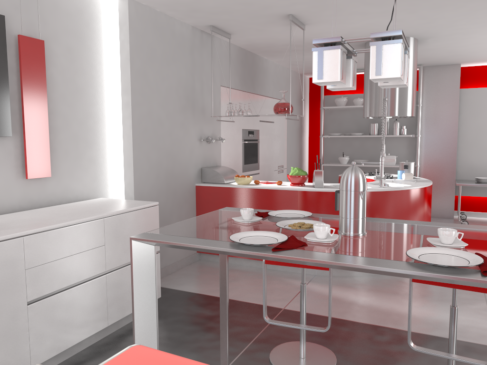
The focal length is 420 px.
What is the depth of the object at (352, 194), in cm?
167.4
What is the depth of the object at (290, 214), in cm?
204.6
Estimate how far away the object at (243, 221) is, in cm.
193.9
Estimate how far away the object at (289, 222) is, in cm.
178.5
